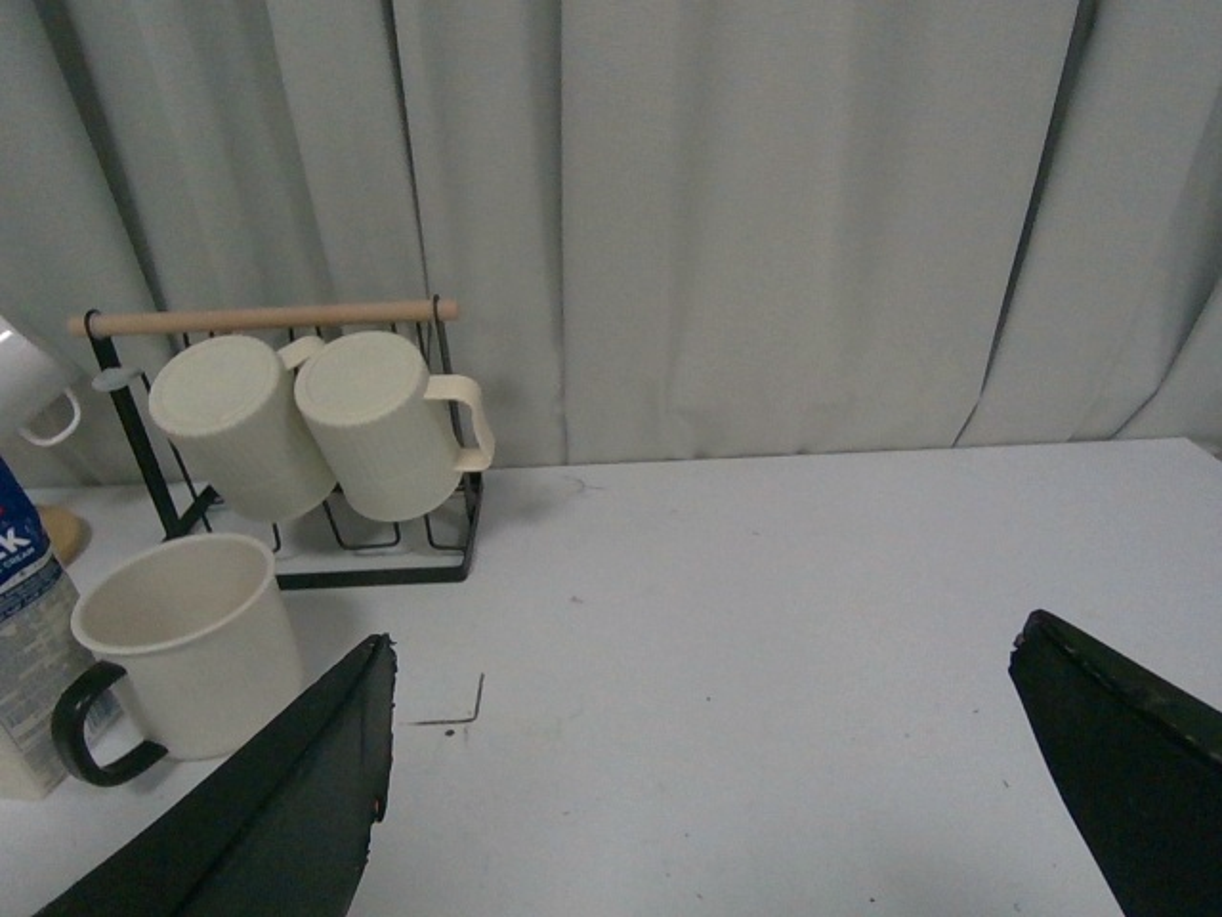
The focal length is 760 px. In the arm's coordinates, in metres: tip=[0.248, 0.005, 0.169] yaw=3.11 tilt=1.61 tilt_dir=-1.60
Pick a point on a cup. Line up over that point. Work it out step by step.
Cup: pixel (188, 640)
Going straight down, the gripper lands: below the picture
Offset right in the picture ~ -0.210 m
Offset up in the picture ~ 0.194 m
Picture right, in the arm's axes = (cos(yaw), sin(yaw)) = (cos(3.11), sin(3.11)) = (-1.000, 0.032)
Picture up, in the arm's axes = (-sin(yaw), cos(yaw)) = (-0.032, -1.000)
Move = offset right * picture right + offset up * picture up = -0.210 * (-1.000, 0.032) + 0.194 * (-0.032, -1.000) = (0.204, -0.201) m
Target = tip + move = (0.248, 0.005) + (0.204, -0.201) = (0.452, -0.196) m
Length of the move = sqrt(0.204**2 + (-0.201)**2) = 0.286 m
Lined up to begin with (within 0.02 m)? 0.286 >= 0.02, so no
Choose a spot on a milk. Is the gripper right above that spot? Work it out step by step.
Milk: pixel (23, 633)
Going straight down, the gripper lands: below the picture
Offset right in the picture ~ -0.287 m
Offset up in the picture ~ 0.195 m
Picture right, in the arm's axes = (cos(yaw), sin(yaw)) = (cos(3.11), sin(3.11)) = (-1.000, 0.032)
Picture up, in the arm's axes = (-sin(yaw), cos(yaw)) = (-0.032, -1.000)
Move = offset right * picture right + offset up * picture up = -0.287 * (-1.000, 0.032) + 0.195 * (-0.032, -1.000) = (0.281, -0.204) m
Target = tip + move = (0.248, 0.005) + (0.281, -0.204) = (0.529, -0.199) m
Length of the move = sqrt(0.281**2 + (-0.204)**2) = 0.347 m
Lined up (within 0.02 m)? 0.347 >= 0.02, so no
